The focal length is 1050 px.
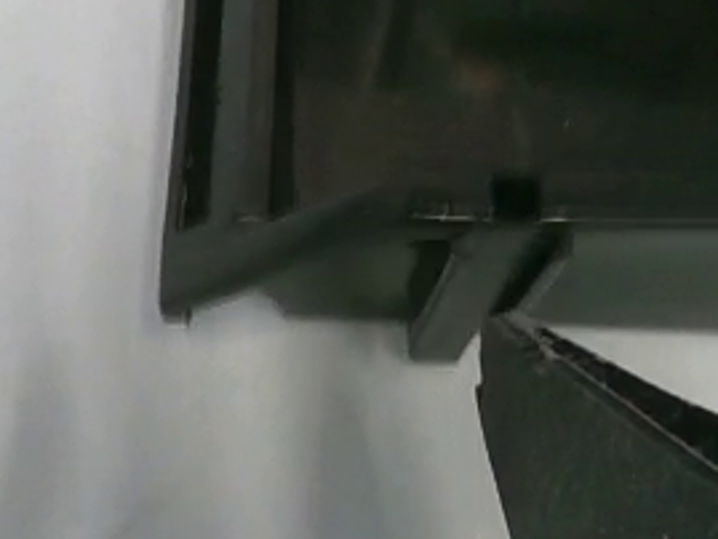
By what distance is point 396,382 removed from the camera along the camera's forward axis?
9.06 inches

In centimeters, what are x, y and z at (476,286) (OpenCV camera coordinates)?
(2.0, 0.3, 18.7)

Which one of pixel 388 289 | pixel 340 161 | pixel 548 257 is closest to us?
pixel 548 257

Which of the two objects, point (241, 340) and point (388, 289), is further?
point (241, 340)

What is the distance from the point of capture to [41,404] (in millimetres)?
219

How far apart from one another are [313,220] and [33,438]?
0.279ft

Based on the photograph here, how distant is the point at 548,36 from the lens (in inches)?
10.40

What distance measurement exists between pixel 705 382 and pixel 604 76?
7.6 cm

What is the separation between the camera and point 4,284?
227 millimetres

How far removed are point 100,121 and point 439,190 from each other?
113 millimetres

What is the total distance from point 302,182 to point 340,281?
0.049 m

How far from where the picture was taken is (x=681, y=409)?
4.44 inches

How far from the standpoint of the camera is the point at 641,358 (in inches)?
9.36

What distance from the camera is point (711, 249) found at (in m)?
0.186

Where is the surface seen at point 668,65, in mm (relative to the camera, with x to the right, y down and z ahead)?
(74, -50, 265)

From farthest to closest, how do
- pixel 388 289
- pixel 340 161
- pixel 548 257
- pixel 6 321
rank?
pixel 340 161
pixel 6 321
pixel 388 289
pixel 548 257

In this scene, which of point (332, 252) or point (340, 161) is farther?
point (340, 161)

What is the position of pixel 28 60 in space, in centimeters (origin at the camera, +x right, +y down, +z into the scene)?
(-8.2, -5.2, 24.9)

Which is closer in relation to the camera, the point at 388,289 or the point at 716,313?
the point at 388,289

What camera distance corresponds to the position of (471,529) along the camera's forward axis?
0.724ft

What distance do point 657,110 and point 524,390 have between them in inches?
5.67

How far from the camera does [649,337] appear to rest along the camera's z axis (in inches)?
9.43
